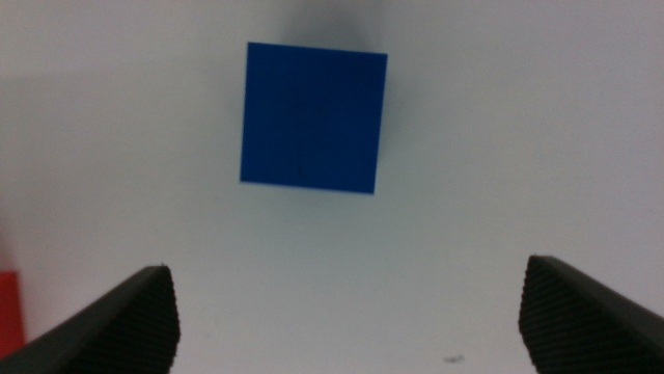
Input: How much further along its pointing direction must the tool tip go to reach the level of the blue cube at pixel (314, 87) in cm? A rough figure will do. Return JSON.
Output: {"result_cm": 8}
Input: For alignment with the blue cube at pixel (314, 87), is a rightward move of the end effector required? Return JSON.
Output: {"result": false}
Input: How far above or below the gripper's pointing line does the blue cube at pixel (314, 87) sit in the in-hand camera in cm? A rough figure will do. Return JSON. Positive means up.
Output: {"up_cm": 5}
